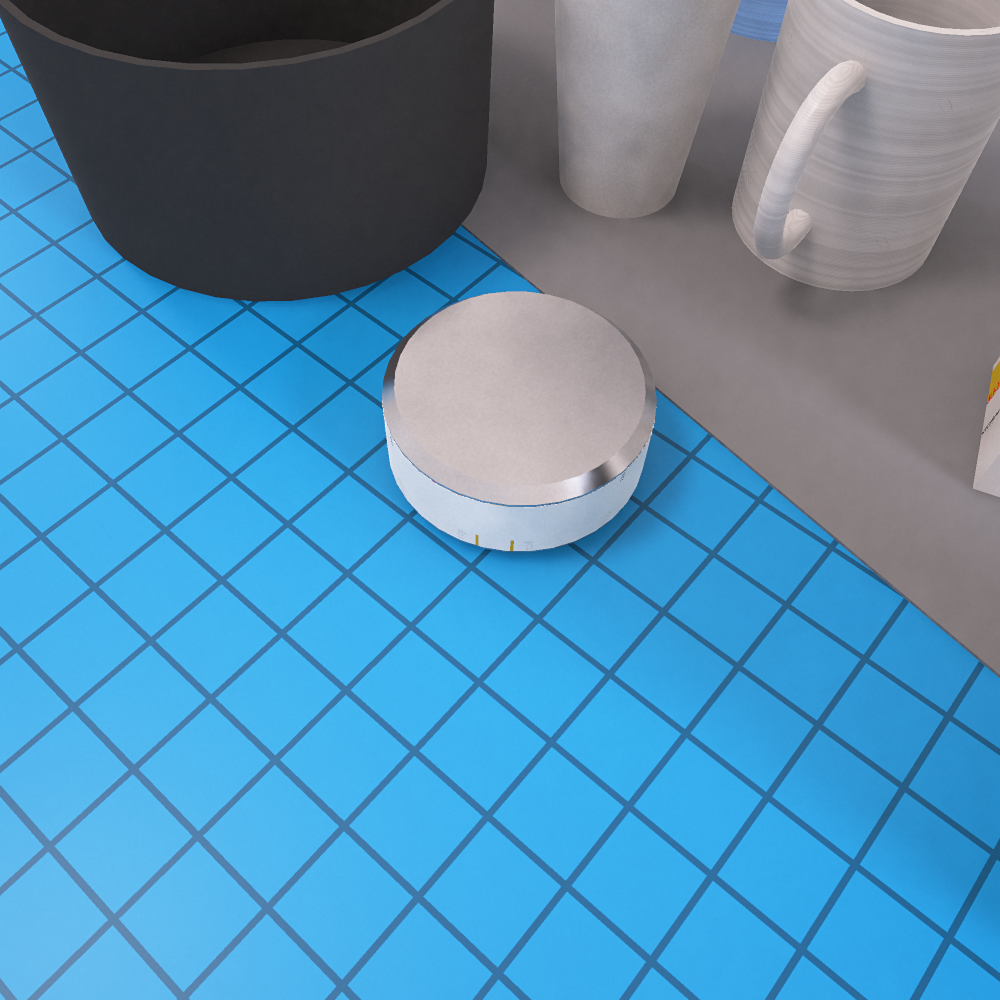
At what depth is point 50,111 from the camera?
0.323 metres

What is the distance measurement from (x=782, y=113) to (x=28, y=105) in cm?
31.7

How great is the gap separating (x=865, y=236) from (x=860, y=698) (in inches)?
6.60

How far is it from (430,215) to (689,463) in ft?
0.438

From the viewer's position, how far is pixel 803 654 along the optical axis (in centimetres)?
28.7

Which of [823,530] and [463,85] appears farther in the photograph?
[463,85]

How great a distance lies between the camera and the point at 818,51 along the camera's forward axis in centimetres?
30.7

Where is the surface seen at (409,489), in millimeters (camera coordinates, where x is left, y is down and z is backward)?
(28, -3, -299)

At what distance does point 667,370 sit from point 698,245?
67mm

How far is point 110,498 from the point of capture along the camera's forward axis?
1.021 feet

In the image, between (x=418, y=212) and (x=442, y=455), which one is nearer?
(x=442, y=455)

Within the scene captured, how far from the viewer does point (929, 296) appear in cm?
36.8

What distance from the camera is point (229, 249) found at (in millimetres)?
337

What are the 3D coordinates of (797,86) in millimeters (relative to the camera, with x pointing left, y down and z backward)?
(-99, -137, -322)

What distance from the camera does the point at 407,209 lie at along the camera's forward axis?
0.347 meters

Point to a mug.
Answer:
[873, 141]

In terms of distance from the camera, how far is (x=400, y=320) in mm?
356

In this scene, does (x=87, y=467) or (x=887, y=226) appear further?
(x=887, y=226)
